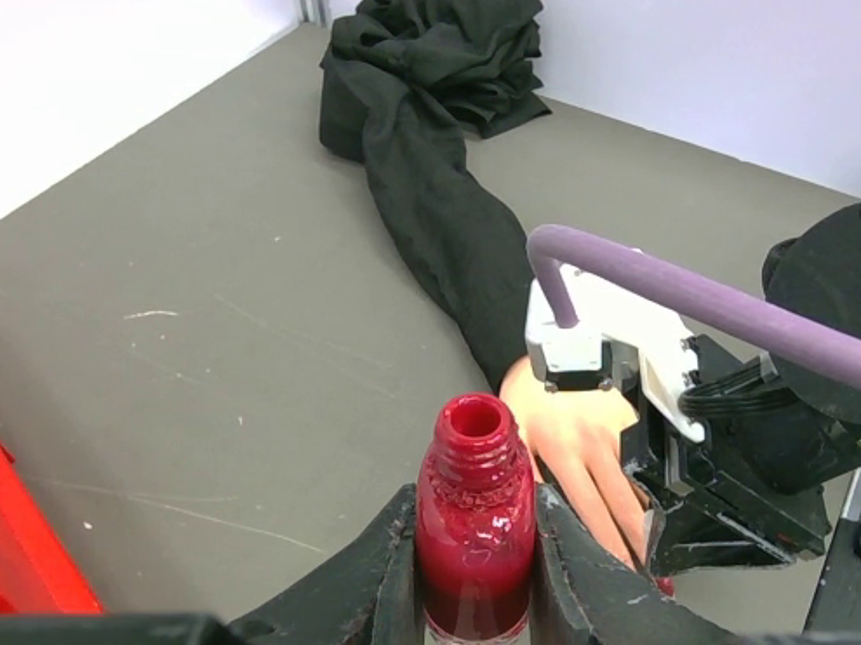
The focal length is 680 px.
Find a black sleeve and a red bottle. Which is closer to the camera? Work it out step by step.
Black sleeve: at (407, 77), depth ~ 60.2 cm
Red bottle: at (473, 534), depth ~ 10.3 cm
Comparison: 10.3 < 60.2
Answer: red bottle
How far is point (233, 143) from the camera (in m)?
0.660
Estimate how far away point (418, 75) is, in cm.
59.9
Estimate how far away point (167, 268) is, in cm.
55.6
